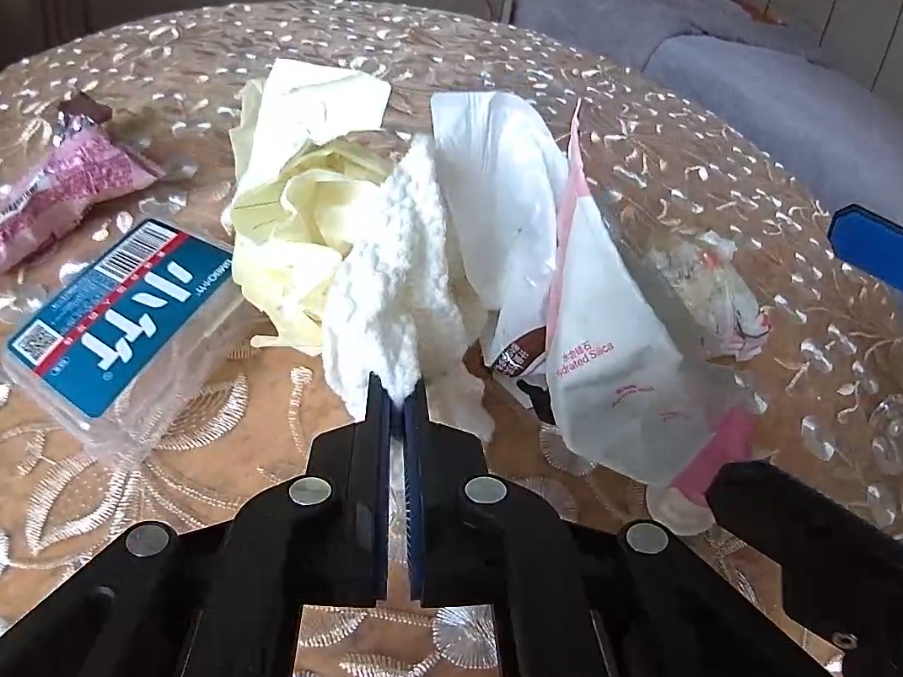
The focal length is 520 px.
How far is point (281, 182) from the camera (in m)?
0.141
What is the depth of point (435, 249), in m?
0.129
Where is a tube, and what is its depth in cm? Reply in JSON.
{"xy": [607, 362], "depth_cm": 11.6}
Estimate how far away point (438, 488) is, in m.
0.079
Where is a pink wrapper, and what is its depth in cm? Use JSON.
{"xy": [59, 193], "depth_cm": 19.4}
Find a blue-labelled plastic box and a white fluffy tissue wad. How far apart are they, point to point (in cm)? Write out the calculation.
Blue-labelled plastic box: at (118, 319), depth ~ 14.4 cm
White fluffy tissue wad: at (392, 260), depth ~ 12.1 cm
Gap across the image ~ 8.6 cm
Depth gap = 14.4 - 12.1 = 2.3 cm
Total distance = sqrt(gap across the image**2 + depth gap**2) = sqrt(8.6**2 + 2.3**2) = 8.9 cm
